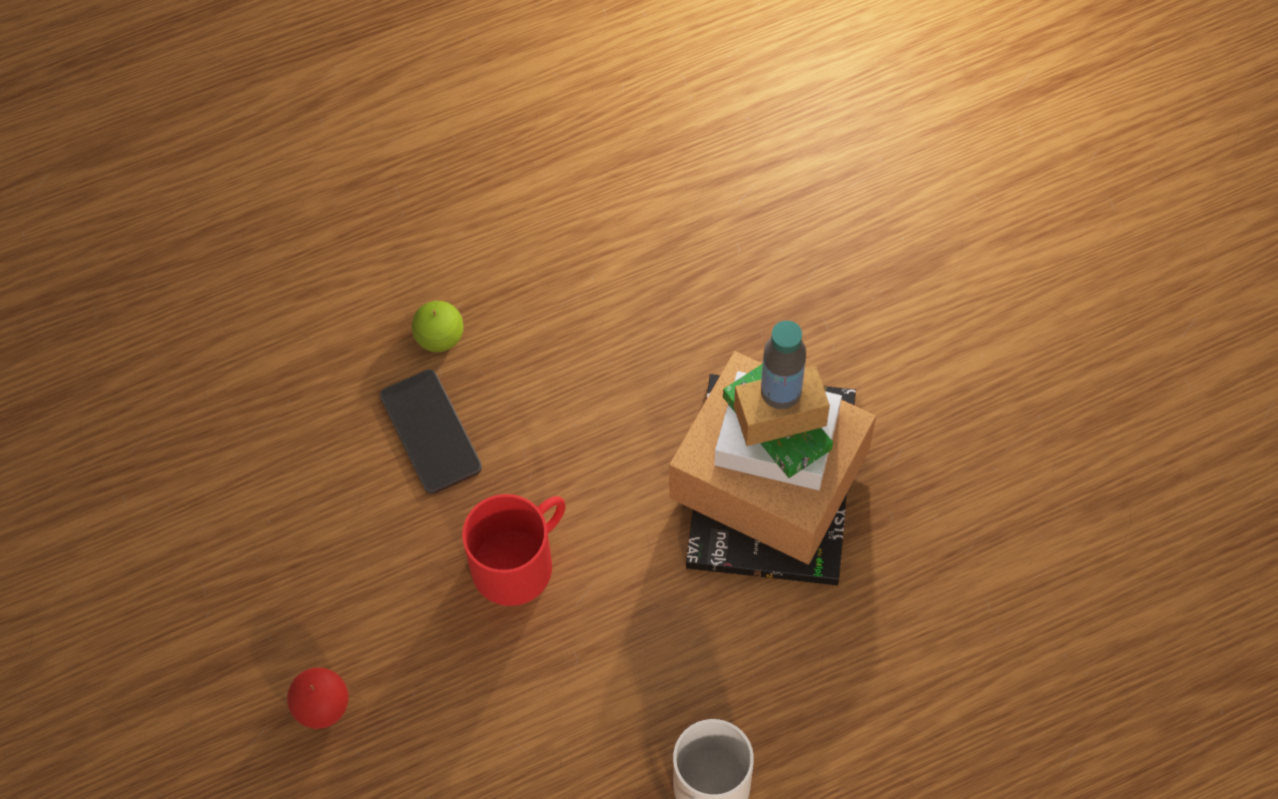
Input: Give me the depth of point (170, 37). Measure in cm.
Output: about 257 centimetres
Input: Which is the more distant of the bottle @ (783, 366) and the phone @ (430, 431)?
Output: the phone
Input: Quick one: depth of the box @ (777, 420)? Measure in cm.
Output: about 207 centimetres
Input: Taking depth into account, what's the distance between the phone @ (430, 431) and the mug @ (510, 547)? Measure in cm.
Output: about 17 centimetres
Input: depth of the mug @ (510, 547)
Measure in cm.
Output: about 224 centimetres
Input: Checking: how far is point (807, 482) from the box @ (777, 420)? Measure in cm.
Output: about 10 centimetres
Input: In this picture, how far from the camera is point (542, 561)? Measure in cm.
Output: about 216 centimetres
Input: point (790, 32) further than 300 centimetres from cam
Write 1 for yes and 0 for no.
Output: 0
